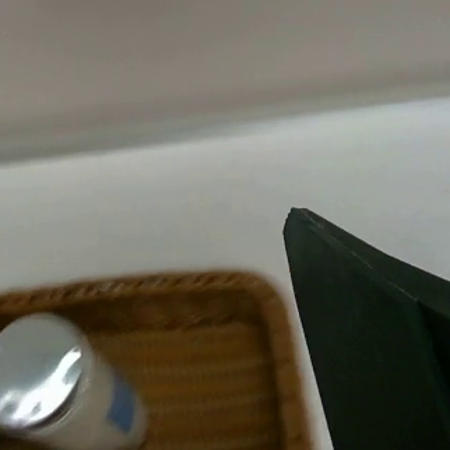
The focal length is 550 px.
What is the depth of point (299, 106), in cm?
54.0
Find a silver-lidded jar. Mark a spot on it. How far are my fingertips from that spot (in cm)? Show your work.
Where the fingertips would meet: pixel (126, 225), depth ≈ 14.9 cm
Silver-lidded jar: pixel (48, 387), depth ≈ 27.3 cm
Forward = object depth - fingertip depth = 27.3 - 14.9 = 12.4 cm
Right of the fingertips ≈ -4.3 cm
Down from the fingertips ≈ 9.7 cm
Straight-line distance = sqrt(forward^2 + right^2 + down^2) = sqrt(12.4^2 + (-4.3)^2 + 9.7^2) = 16.3 cm
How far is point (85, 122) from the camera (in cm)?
59.2
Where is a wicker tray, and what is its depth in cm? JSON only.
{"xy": [200, 341], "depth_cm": 41.5}
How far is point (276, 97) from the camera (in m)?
0.551
